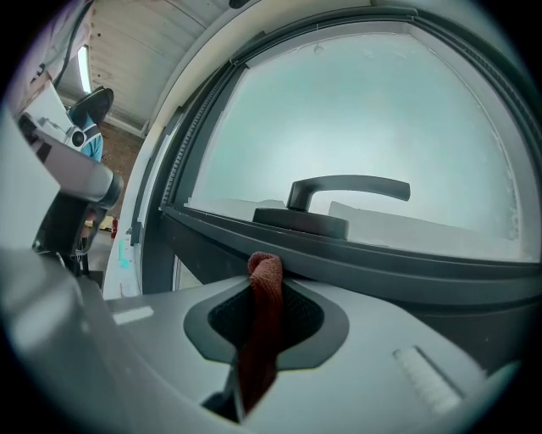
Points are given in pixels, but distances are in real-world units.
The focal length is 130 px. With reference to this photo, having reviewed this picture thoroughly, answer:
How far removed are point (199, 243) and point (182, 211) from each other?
121 millimetres

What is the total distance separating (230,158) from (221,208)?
133mm

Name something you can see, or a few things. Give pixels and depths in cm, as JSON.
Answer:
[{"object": "handle", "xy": [356, 183], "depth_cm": 10.9}, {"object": "cloth", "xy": [264, 297], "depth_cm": 7.9}]

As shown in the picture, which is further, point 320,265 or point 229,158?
point 229,158

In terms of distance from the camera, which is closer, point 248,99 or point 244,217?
point 244,217

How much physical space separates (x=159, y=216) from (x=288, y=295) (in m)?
0.46

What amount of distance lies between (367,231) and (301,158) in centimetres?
14.4

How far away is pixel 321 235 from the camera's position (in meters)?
0.12

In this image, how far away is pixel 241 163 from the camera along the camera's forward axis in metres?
0.28

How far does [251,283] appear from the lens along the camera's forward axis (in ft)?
0.27

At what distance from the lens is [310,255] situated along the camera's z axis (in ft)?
0.29

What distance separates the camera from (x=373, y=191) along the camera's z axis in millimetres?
101

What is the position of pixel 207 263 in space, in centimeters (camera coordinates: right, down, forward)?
(-9.1, 7.2, 16.6)

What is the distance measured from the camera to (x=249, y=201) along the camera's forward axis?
23.7 cm

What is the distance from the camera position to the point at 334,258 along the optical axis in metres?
0.09

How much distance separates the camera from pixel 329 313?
0.154 feet

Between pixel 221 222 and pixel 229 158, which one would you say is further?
pixel 229 158

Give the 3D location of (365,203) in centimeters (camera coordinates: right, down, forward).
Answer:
(11.7, -1.1, 13.6)
